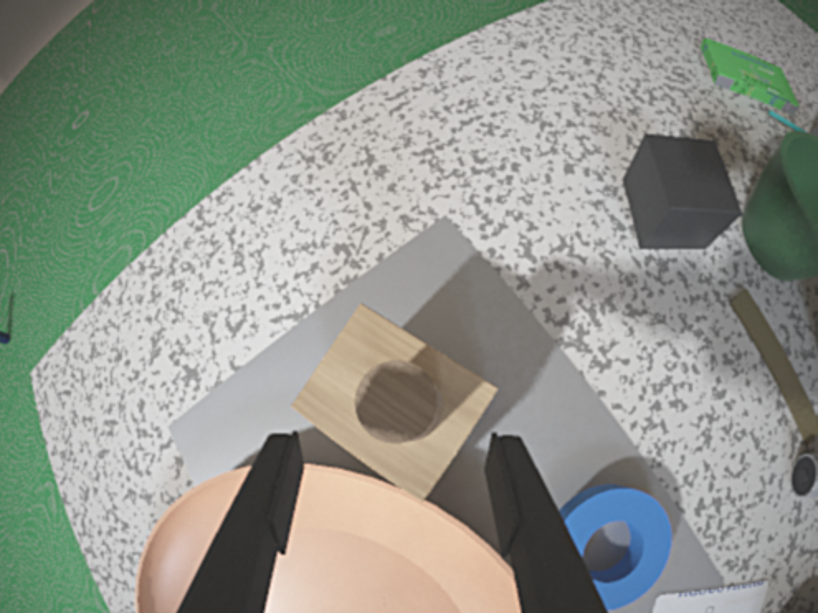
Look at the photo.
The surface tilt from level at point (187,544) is 33°.
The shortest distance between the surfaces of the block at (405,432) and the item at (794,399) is 159 mm.
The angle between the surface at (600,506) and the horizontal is 1°.
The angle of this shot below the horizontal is 71°.
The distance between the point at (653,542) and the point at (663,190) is 172 mm.
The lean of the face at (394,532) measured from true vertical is 63°.
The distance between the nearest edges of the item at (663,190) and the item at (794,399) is 35 mm.
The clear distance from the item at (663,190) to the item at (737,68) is 130 mm.
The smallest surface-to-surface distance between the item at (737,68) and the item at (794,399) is 187 mm.
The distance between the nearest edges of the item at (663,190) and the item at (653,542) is 132 mm.
